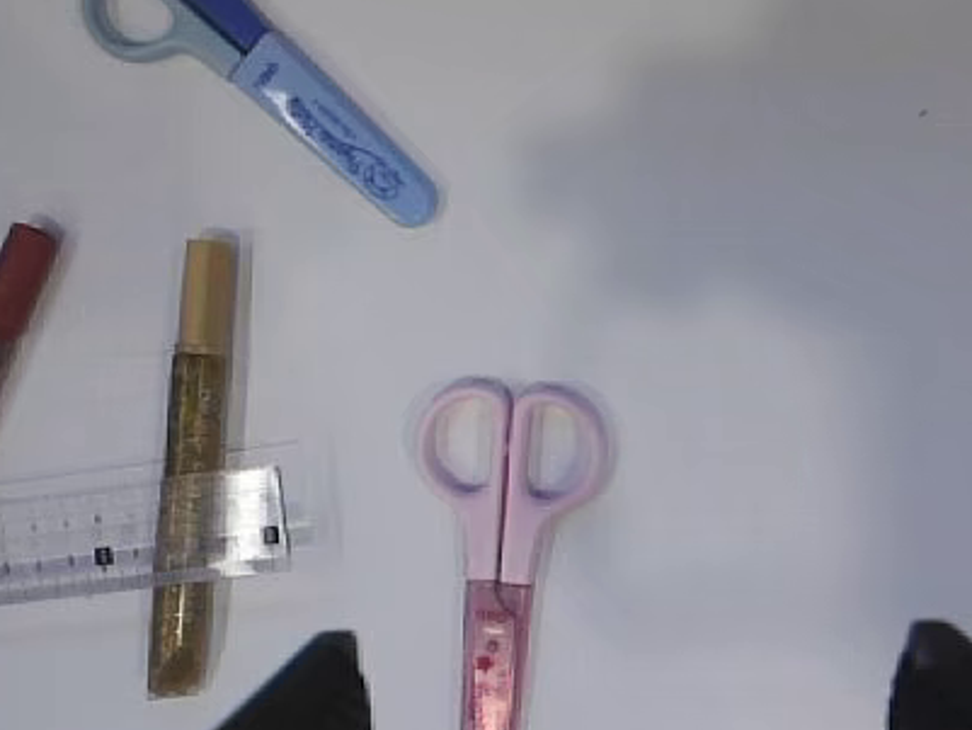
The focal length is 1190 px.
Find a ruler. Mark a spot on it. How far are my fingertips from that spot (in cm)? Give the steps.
Where the fingertips would meet: pixel (621, 659), depth ~ 12.1 cm
Ruler: pixel (71, 534), depth ~ 34.4 cm
Ahead = object depth - fingertip depth = 34.4 - 12.1 = 22.3 cm
Right of the fingertips ~ -16.0 cm
Down from the fingertips ~ 1.0 cm
Total distance = sqrt(ahead**2 + right**2 + down**2) = sqrt(22.3**2 + (-16.0)**2 + 1.0**2) = 27.5 cm
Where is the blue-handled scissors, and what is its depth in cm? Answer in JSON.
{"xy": [216, 25], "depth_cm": 34.0}
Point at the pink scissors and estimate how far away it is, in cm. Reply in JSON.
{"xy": [507, 515], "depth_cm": 32.9}
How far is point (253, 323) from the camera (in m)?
0.345
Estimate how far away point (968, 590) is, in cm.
31.5
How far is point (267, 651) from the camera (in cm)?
34.5
